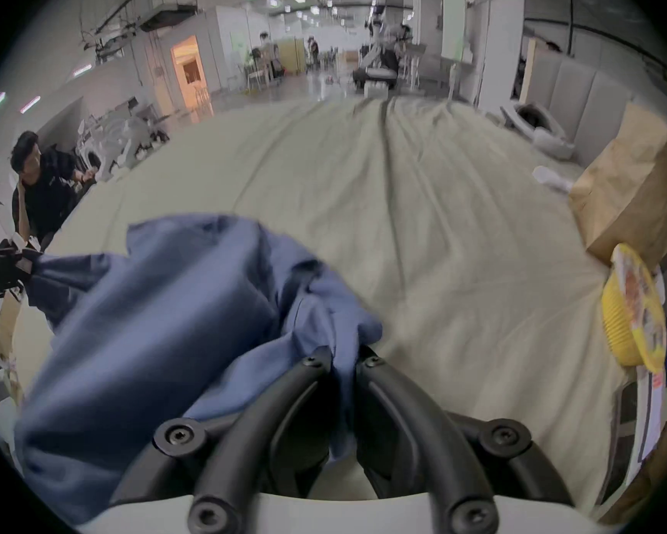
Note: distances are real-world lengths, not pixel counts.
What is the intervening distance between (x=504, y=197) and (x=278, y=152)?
0.371m

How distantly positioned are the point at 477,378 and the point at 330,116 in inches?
22.16

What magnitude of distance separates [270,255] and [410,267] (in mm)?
124

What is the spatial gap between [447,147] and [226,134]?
20.61 inches

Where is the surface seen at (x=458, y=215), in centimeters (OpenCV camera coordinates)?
(14.6, -5.9, 22.4)

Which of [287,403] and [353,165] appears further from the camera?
[353,165]

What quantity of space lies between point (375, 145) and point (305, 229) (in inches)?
8.72

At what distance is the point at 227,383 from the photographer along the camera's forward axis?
4.67 inches

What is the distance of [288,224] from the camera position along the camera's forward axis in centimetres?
23.2

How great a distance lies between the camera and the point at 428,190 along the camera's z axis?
25.2 cm

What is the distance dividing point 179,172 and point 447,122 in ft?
2.060

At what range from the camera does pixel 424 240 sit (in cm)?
20.7

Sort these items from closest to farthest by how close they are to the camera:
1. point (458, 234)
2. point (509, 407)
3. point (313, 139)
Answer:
point (509, 407), point (458, 234), point (313, 139)

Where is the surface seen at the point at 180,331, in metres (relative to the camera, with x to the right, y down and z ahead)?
(-0.102, 0.044, 0.119)

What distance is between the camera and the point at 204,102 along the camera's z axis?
170.16 inches

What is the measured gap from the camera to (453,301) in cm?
16.8

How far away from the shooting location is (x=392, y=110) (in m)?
0.463

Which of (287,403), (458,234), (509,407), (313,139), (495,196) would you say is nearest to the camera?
(287,403)

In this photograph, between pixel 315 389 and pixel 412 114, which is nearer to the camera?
pixel 315 389

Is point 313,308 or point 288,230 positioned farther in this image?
point 288,230

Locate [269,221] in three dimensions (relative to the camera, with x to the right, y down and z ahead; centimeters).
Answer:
(-7.2, -5.1, 23.7)

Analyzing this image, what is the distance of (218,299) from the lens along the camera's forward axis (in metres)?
0.136

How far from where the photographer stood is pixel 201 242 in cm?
19.6
